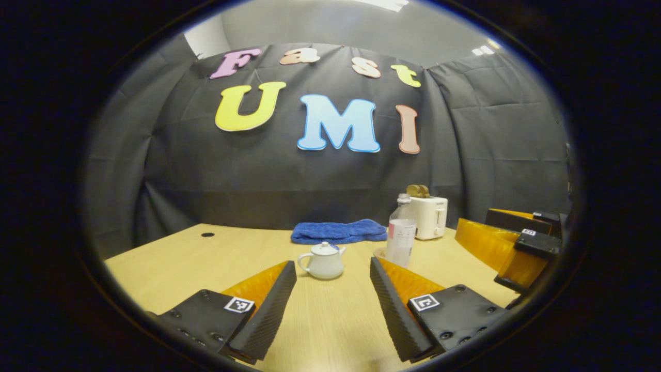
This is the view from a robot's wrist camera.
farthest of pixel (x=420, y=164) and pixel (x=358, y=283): pixel (x=420, y=164)
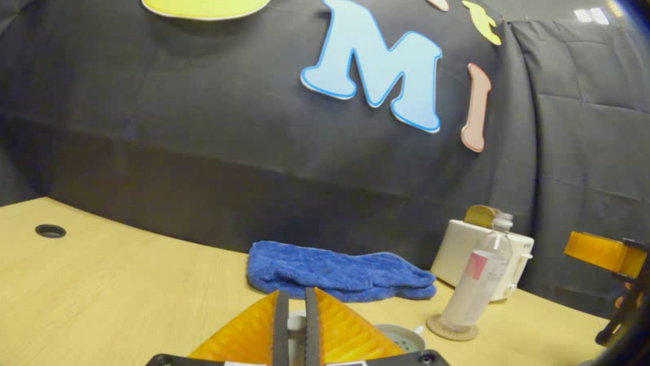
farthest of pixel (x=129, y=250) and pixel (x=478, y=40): pixel (x=478, y=40)
